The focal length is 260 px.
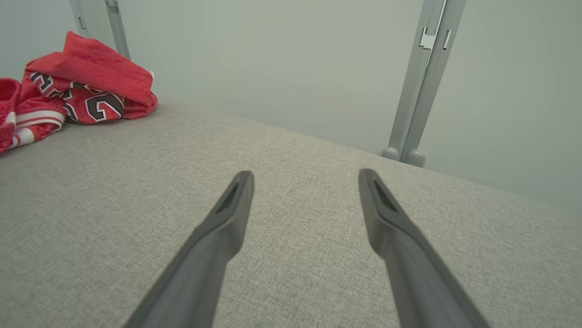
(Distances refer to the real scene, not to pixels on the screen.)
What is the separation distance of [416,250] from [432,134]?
56.6 cm

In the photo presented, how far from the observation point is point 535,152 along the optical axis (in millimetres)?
478

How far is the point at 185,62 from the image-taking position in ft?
2.621

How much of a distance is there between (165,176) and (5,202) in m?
0.136

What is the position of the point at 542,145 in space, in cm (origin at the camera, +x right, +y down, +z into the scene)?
(47.0, -3.5, 46.6)

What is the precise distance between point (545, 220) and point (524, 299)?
118mm

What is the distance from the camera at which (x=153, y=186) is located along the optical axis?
9.72 inches

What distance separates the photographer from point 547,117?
0.444 meters

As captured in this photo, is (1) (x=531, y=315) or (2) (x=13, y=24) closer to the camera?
(1) (x=531, y=315)

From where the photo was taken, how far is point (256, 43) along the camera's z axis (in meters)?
0.651

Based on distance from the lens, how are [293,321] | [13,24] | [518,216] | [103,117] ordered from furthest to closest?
[13,24]
[103,117]
[518,216]
[293,321]

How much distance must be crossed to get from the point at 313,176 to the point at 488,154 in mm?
452

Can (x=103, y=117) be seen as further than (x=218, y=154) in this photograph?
Yes

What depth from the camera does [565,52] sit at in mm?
393

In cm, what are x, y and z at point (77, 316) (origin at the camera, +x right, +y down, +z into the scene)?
(-12.2, 8.8, 15.1)

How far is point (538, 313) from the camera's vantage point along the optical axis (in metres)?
0.158

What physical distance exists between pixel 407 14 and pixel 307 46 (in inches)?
8.41

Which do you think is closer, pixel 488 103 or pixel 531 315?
pixel 531 315

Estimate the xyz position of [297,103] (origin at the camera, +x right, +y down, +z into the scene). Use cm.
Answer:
(2.0, -15.5, 66.9)

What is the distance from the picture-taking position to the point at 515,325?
0.152 m

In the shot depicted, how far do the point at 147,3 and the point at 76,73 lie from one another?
23.95 inches

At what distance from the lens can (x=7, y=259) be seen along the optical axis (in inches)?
7.15

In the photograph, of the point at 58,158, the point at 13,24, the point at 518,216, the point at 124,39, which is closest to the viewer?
the point at 518,216
